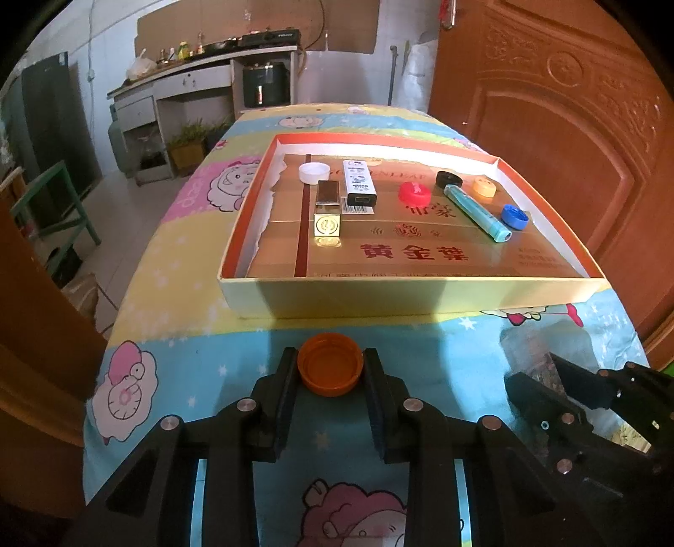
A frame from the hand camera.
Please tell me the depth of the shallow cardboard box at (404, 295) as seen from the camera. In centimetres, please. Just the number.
12.7
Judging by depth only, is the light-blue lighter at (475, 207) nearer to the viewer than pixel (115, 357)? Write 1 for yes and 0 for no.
0
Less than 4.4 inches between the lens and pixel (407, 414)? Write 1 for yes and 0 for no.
1
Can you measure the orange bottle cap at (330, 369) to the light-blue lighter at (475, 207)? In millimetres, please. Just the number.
192
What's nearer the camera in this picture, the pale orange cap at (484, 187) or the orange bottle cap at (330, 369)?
orange bottle cap
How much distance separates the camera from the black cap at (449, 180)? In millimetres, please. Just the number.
240
